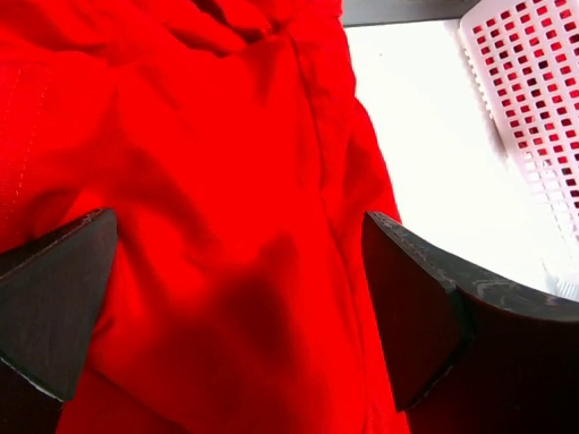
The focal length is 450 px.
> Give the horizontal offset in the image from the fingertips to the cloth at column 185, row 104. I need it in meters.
0.021 m to the left
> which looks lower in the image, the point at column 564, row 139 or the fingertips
the fingertips
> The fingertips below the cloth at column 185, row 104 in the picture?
yes
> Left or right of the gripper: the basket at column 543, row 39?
right
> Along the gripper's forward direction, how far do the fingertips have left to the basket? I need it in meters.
about 0.237 m
